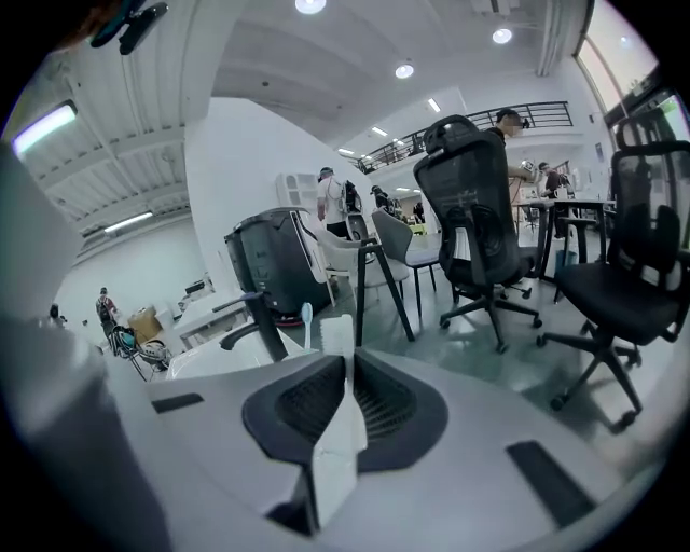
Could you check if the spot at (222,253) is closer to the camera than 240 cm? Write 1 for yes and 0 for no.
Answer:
1
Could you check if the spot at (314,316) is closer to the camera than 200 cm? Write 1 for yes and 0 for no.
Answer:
1
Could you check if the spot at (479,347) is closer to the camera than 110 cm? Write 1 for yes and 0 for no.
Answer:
1
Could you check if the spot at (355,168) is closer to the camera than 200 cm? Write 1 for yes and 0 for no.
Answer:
0
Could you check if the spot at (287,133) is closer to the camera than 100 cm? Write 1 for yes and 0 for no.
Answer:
0
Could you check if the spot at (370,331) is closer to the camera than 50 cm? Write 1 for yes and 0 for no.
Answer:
0
